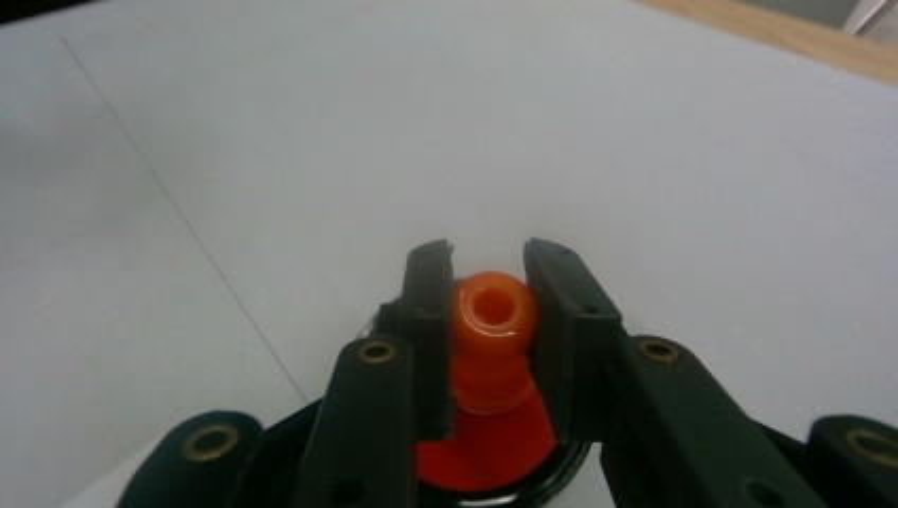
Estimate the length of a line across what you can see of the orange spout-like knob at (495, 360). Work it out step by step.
Physical size ≈ 3.0 cm
Edge pixels: (495, 274), (495, 411)
Apparent size = 411 − 274 = 137 px
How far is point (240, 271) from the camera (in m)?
0.168
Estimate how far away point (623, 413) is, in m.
0.068
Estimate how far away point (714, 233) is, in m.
0.171
